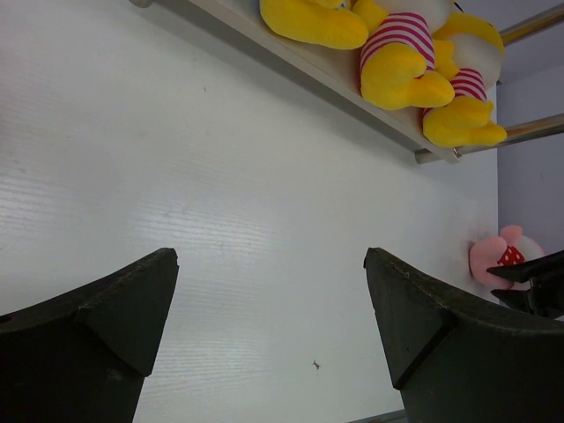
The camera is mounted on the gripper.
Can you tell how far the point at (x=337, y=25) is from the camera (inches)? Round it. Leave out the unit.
11
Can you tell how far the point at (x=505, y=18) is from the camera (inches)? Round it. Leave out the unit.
27
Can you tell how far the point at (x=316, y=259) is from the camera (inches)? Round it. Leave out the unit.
16
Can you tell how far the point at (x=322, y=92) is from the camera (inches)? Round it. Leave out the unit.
17
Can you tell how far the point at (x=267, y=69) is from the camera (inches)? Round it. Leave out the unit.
15
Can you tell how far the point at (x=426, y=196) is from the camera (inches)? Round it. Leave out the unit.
23
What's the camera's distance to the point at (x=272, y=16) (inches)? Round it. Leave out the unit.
11
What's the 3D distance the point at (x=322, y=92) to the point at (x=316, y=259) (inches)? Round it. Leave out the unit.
8
